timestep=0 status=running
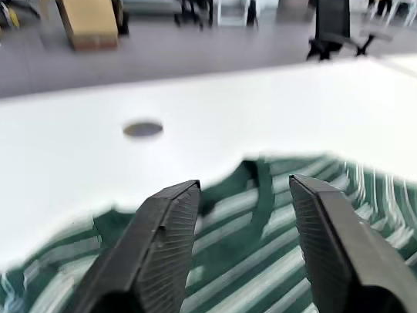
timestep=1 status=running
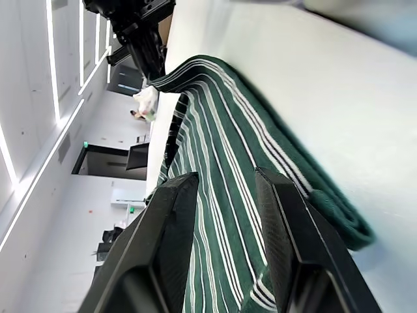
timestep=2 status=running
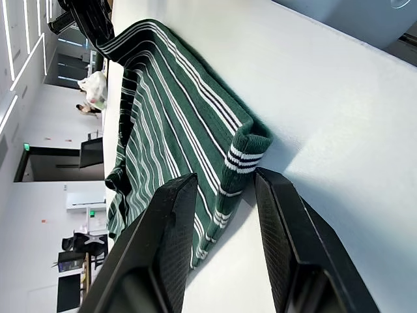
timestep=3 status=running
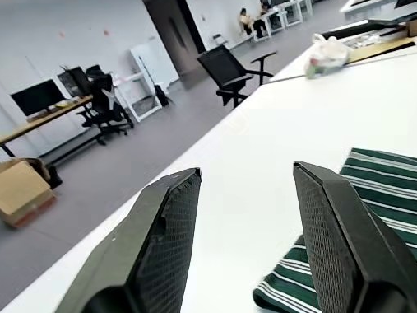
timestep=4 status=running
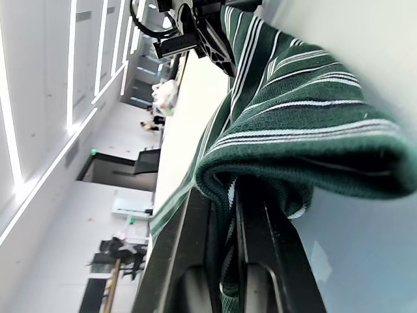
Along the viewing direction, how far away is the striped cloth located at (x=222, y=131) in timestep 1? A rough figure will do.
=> 19cm
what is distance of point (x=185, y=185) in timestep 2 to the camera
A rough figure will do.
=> 8cm
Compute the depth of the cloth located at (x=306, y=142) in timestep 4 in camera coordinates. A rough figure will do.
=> 6cm
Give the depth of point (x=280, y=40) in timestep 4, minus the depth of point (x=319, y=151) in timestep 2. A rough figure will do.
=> 7cm
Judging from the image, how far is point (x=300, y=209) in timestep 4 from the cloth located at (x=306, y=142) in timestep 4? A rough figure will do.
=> 4cm
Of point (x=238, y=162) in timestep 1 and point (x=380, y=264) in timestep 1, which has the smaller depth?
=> point (x=380, y=264) in timestep 1
